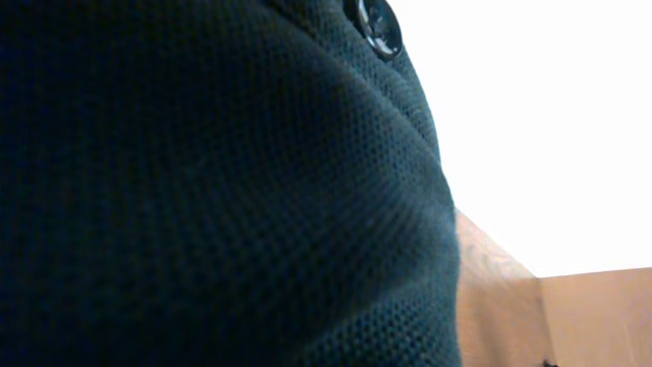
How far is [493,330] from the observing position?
0.650 metres

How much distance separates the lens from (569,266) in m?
0.918

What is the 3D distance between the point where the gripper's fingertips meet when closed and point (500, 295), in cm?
78.3

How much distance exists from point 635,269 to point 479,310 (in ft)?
1.966

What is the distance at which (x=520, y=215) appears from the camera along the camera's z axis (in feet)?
2.286

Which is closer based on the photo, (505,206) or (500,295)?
(505,206)

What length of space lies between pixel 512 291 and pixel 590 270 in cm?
31.4

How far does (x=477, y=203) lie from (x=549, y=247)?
31.6cm

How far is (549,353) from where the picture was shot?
90.2cm

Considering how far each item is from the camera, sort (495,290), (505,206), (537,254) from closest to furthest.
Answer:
(505,206), (495,290), (537,254)

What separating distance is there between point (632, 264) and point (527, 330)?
1.179ft

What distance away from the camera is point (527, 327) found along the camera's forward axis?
81.7 cm

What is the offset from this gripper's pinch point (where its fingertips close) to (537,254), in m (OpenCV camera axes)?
(0.548, 0.150, 0.764)

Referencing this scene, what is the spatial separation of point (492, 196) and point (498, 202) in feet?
0.097

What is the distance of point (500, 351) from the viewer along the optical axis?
0.652 metres

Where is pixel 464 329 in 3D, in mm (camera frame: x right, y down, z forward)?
(228, 245, 553)

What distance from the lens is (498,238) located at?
79.3 cm

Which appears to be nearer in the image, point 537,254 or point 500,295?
point 500,295

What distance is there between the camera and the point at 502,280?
779mm

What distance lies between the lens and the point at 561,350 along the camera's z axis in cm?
91.8

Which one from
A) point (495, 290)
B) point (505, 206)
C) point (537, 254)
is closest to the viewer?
point (505, 206)

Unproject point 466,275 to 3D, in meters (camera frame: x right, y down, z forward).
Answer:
(0.260, 0.173, 0.622)

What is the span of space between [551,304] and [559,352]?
5.00 inches

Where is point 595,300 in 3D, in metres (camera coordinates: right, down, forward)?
(0.745, 0.324, 0.913)
